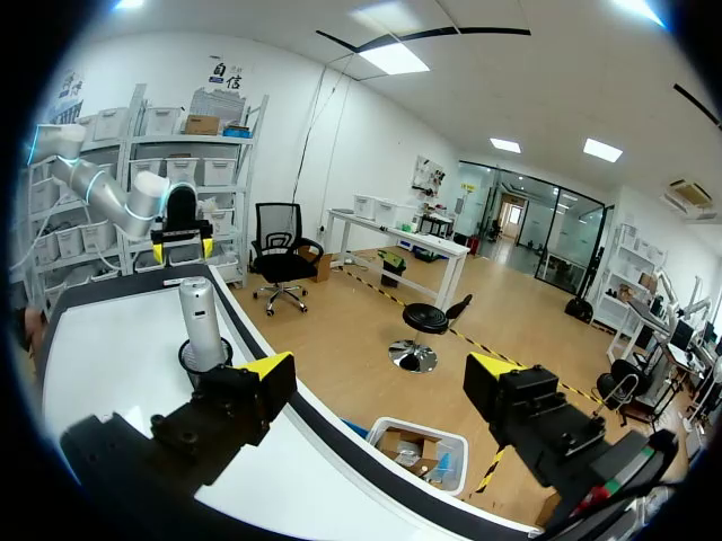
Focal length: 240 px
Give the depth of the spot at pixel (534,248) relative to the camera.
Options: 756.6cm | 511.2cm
511.2cm
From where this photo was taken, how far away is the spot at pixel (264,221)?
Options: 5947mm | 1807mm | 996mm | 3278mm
1807mm
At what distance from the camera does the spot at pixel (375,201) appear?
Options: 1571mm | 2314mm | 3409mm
2314mm
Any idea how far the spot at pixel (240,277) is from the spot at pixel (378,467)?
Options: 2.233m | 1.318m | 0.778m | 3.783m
2.233m
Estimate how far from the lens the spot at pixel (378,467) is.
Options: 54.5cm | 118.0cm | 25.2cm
25.2cm
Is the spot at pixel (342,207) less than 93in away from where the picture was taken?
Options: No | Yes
No
